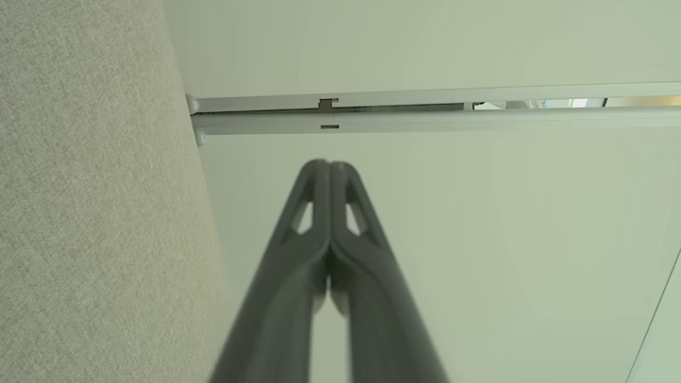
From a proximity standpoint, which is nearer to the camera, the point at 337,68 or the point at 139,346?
the point at 139,346

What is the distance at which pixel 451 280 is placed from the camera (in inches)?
42.71

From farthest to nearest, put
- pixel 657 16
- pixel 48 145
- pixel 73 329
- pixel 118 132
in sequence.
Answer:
pixel 657 16 → pixel 118 132 → pixel 73 329 → pixel 48 145

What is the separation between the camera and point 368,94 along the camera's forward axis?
83.6cm

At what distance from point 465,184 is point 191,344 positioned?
648mm

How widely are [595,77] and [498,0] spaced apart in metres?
0.223

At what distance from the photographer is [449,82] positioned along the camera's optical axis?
2.683 feet

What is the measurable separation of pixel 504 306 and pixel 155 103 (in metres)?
0.973

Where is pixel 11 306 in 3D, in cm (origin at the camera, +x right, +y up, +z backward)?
(-15.3, -5.4, -20.8)

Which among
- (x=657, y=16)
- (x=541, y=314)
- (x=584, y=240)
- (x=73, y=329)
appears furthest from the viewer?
(x=541, y=314)

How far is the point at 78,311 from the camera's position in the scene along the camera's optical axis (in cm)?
26.0

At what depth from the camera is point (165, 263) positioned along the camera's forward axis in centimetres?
38.1

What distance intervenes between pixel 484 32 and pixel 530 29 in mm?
73

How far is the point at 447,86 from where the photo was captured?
0.822 metres

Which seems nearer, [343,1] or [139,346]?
[139,346]

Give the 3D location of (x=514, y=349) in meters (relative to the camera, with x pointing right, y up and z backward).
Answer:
(0.426, -0.385, -1.180)

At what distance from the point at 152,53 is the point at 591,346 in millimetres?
1216

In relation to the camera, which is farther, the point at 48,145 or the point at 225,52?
the point at 225,52

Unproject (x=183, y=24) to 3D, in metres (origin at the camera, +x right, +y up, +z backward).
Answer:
(-0.270, 0.288, -0.760)

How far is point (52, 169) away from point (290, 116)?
2.128 feet

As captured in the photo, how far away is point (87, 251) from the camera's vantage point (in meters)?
0.267

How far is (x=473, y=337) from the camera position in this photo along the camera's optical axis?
1.162 m

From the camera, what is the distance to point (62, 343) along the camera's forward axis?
246mm
